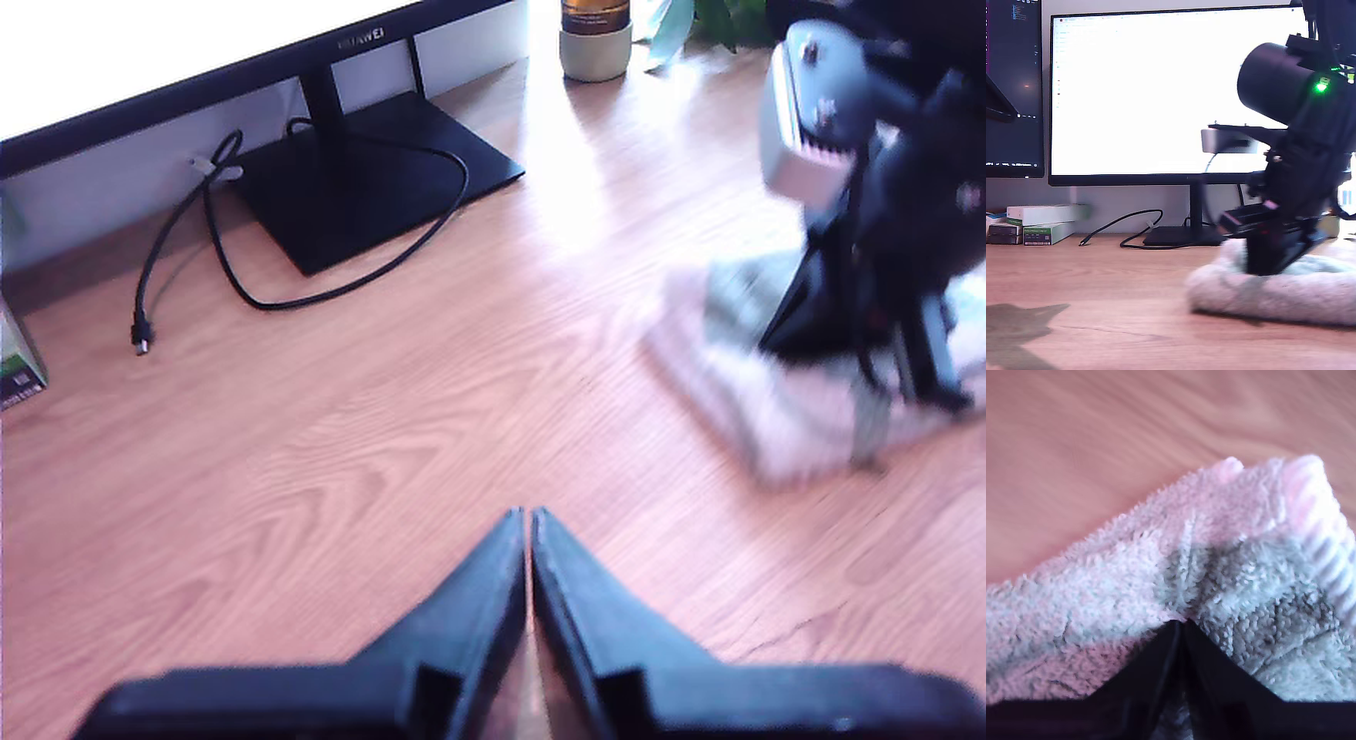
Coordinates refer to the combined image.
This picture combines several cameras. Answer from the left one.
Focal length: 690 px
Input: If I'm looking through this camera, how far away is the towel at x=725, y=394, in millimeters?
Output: 359
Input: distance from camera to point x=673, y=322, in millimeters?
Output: 398
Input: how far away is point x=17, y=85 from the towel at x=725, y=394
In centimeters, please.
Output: 38.8
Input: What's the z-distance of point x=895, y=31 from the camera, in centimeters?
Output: 23.1
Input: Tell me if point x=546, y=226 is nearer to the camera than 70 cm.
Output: Yes.
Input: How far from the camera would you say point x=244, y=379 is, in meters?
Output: 0.397
